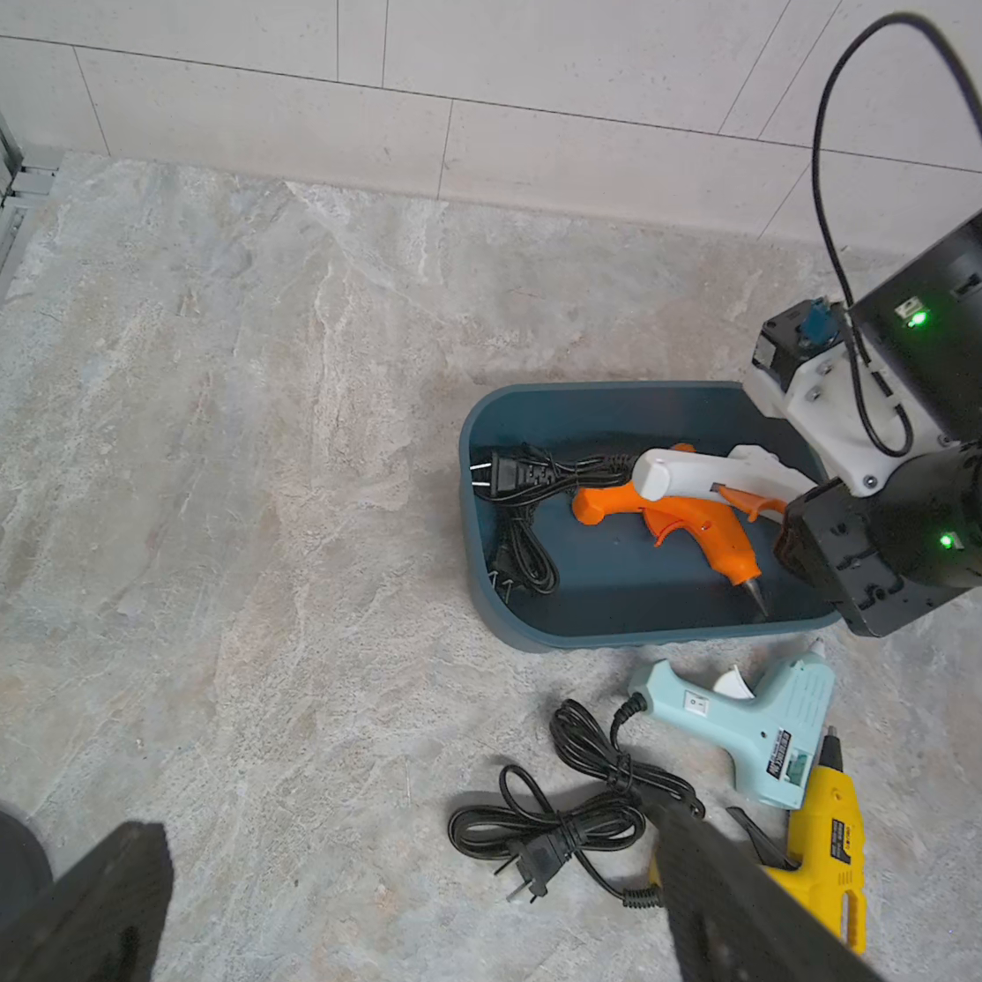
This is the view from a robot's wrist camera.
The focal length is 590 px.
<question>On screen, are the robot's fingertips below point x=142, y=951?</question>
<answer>No.</answer>
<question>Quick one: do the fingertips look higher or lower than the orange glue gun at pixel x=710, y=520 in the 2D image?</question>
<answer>Lower.</answer>
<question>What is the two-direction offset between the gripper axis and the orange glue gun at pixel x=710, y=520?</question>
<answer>0.200 m to the right / 0.104 m down.</answer>
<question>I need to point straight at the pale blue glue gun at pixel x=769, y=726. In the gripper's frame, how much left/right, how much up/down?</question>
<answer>0.210 m to the right / 0.183 m down.</answer>
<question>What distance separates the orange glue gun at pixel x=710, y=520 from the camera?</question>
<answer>Approx. 0.405 m.</answer>
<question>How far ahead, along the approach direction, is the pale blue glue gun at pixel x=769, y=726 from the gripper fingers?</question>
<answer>Approx. 0.197 m.</answer>
